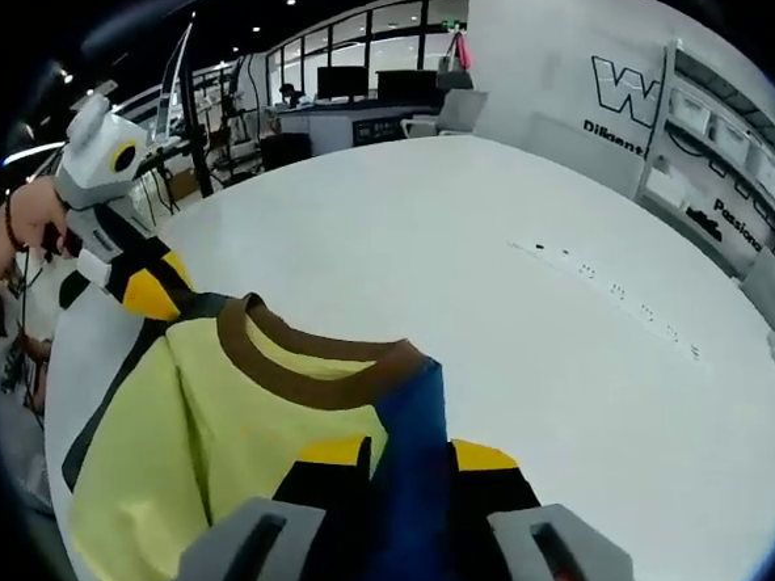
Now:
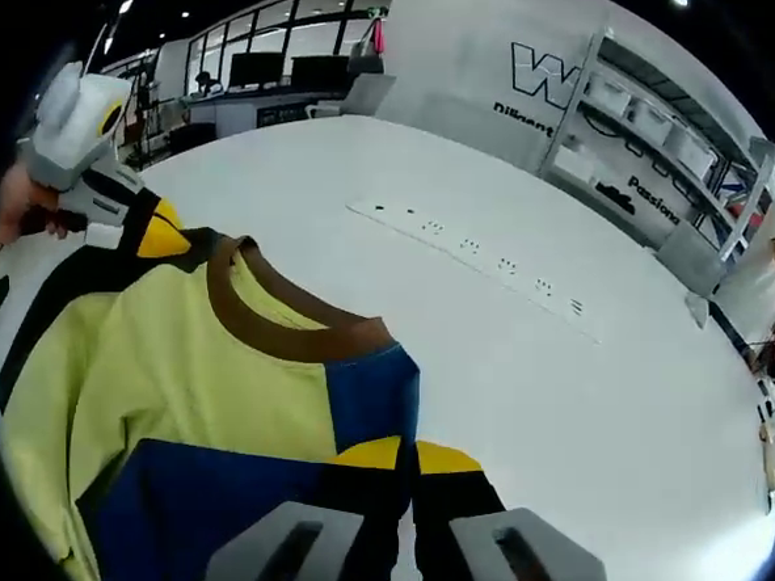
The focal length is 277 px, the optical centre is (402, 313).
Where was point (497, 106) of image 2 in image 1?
[587, 124]
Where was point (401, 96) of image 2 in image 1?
[495, 113]
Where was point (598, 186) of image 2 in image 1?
[688, 211]
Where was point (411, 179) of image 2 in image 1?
[550, 213]
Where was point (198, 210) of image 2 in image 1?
[349, 228]
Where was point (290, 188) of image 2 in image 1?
[445, 215]
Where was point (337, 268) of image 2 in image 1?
[524, 311]
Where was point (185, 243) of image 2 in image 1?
moved
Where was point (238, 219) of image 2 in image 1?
[403, 245]
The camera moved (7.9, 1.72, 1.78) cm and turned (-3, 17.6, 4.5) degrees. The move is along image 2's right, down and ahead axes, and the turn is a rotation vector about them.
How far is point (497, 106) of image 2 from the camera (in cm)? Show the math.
Match in image 1: (587, 124)
Lens distortion: too large to triangulate
Estimated depth ≈ 171.3 cm
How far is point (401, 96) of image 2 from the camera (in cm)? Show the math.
Match in image 1: (495, 113)
Lens distortion: too large to triangulate
Estimated depth ≈ 186.9 cm
